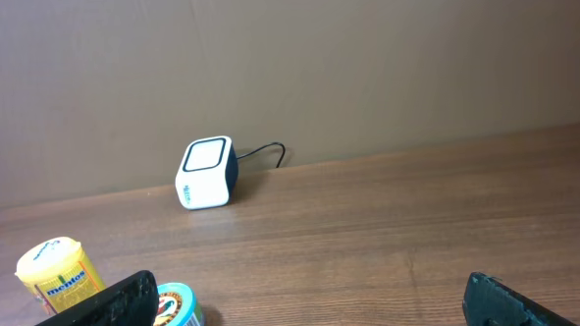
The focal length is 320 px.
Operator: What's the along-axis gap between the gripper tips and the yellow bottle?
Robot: The yellow bottle: 17.0 centimetres.
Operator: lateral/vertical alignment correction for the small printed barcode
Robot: It needs 11.3 centimetres left and 18.6 centimetres down.
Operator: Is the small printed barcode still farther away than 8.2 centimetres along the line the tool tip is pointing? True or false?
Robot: true
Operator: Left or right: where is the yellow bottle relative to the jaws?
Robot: left
